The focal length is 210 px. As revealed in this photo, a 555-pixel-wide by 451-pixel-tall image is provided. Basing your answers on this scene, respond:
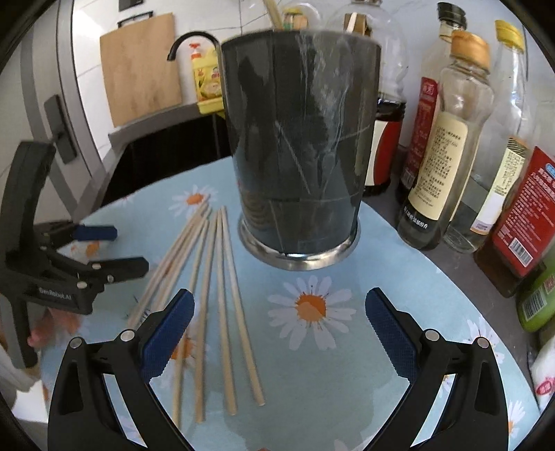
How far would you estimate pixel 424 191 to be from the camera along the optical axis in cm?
14.6

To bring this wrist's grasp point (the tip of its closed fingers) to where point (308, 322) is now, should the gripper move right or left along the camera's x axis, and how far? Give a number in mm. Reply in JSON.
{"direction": "right", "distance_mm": 21}

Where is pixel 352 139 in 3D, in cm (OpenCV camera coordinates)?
(4.3, -5.2, 10.8)

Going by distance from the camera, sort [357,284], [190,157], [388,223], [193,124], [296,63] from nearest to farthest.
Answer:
[296,63]
[357,284]
[388,223]
[193,124]
[190,157]

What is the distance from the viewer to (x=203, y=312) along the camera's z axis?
145 mm

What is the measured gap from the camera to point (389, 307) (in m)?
0.08

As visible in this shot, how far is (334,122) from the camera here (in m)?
0.10

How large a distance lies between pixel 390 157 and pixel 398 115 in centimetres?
5.1

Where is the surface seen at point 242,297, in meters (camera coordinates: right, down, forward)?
(-0.026, 0.050, 0.154)

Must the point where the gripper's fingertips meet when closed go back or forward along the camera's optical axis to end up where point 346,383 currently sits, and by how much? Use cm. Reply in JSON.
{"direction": "back", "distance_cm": 2.6}

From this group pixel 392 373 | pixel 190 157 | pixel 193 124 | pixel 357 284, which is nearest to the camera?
pixel 392 373

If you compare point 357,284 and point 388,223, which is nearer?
point 357,284

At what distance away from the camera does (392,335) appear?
7.5 centimetres

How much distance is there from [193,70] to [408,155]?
66.5 centimetres

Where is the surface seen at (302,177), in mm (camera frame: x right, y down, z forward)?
(14, -30, 119)

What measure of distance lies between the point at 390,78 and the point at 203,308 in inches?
10.55

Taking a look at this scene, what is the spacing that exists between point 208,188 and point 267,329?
0.636ft

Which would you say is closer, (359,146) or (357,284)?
(359,146)

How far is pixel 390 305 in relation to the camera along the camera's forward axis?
85mm

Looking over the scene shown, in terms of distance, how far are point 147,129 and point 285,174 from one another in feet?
2.25

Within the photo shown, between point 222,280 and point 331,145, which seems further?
point 222,280

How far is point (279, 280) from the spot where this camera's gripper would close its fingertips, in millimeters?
34

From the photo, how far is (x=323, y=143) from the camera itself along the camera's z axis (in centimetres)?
10.4

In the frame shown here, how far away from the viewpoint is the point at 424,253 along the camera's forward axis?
0.17 m

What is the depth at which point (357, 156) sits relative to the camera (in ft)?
0.39

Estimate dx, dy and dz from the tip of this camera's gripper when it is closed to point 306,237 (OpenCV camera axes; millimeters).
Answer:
(20, -31, 25)

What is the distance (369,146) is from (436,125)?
0.07 meters
